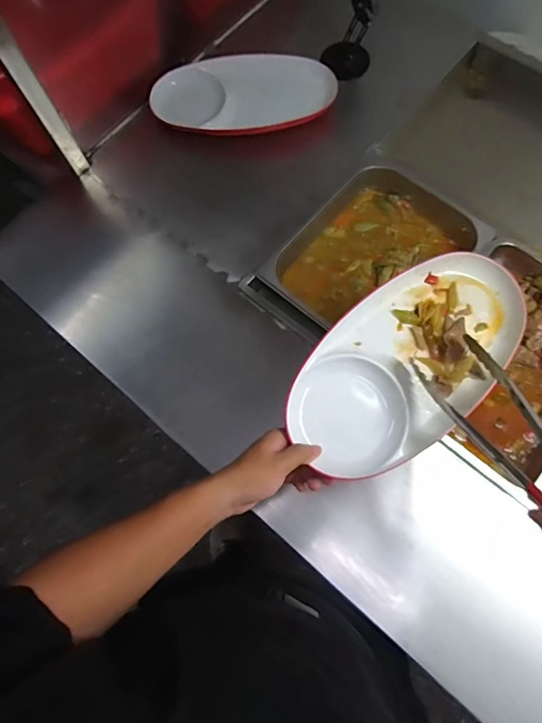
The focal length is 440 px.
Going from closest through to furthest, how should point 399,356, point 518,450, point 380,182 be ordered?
point 399,356 < point 518,450 < point 380,182

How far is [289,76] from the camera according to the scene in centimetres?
81.3

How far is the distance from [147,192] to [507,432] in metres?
0.718

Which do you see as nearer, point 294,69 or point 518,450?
point 518,450

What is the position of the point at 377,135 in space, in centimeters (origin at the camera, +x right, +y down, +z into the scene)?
(19.9, -42.1, 81.8)

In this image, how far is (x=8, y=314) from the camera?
5.017 feet

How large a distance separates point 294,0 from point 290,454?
1054 millimetres

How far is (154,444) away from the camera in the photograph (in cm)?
143.9

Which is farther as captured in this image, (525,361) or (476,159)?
(476,159)

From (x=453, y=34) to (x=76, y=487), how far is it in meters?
1.625

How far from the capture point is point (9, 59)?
24.28 inches

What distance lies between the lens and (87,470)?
1403 mm

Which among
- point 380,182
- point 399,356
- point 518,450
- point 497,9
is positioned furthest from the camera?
point 497,9

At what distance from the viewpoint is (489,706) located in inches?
23.33

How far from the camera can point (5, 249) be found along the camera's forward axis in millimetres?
892

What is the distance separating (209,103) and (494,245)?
1.885 ft

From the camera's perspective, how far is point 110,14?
0.746 m

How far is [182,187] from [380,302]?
1.471 ft

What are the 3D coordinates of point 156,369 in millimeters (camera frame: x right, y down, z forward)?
(-179, 12, 688)

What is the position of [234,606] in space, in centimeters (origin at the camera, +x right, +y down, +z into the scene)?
(-3.1, 20.7, 37.0)

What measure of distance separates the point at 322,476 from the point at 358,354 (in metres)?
0.150

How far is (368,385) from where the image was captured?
1.708 ft
